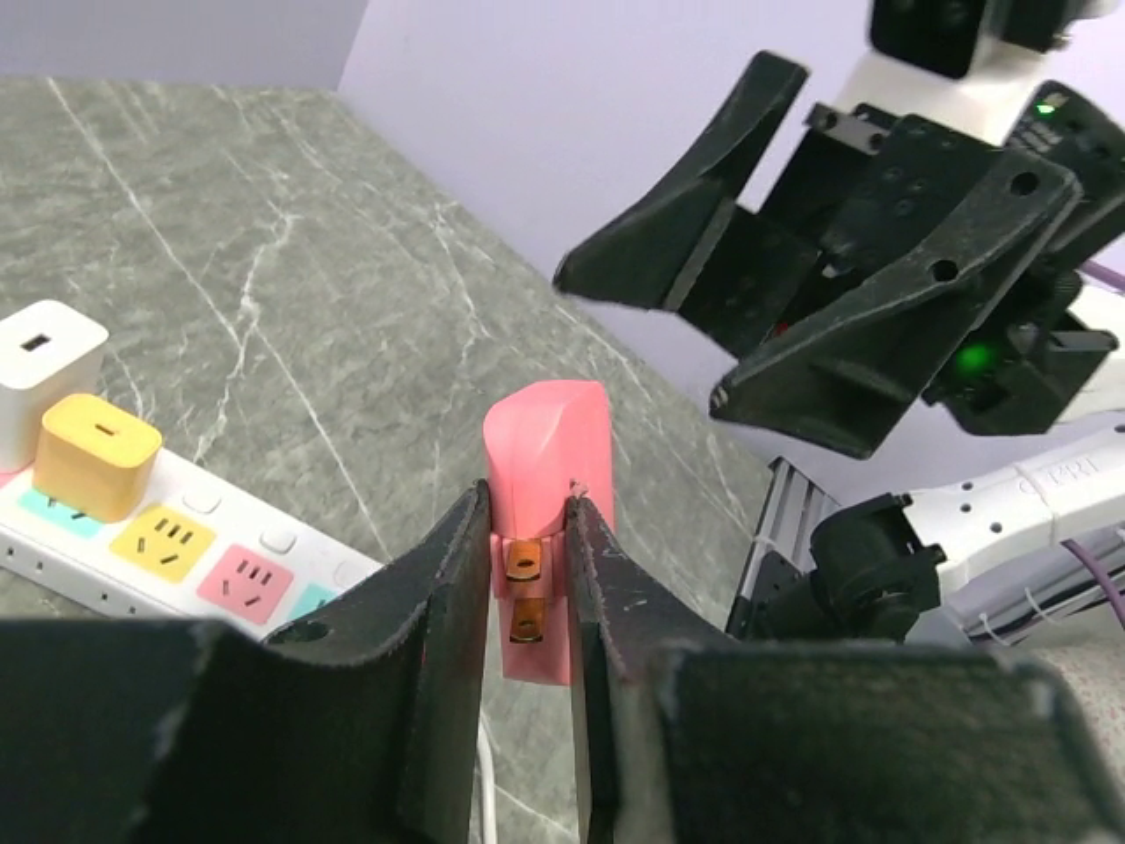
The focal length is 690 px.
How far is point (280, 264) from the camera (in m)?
0.552
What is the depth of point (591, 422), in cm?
16.1
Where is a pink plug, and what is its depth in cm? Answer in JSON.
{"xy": [549, 440], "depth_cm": 13.9}
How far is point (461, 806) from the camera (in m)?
0.113
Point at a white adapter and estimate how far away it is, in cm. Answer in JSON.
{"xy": [53, 347], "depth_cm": 29.0}
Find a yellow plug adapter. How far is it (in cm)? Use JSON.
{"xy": [95, 456], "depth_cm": 28.4}
